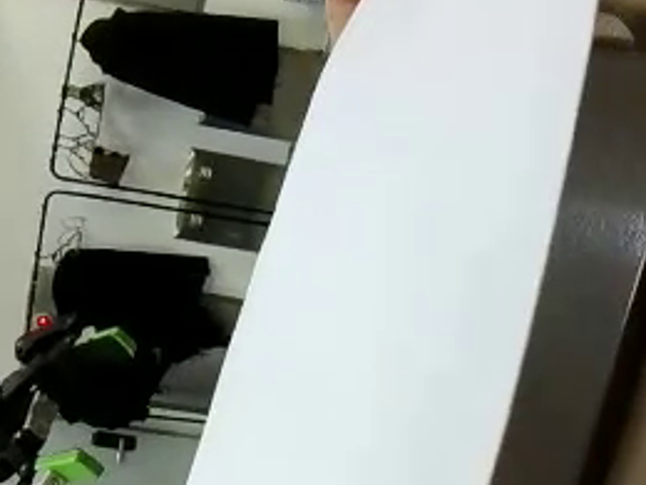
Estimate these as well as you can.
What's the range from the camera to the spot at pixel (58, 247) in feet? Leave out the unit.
13.9
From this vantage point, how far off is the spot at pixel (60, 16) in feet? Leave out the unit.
13.2
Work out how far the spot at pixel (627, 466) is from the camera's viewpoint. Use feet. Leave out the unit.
1.5
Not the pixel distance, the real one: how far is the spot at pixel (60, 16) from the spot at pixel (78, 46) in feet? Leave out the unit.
0.6
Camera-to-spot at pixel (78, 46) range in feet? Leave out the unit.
13.3
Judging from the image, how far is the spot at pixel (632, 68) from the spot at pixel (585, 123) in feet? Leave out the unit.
0.2
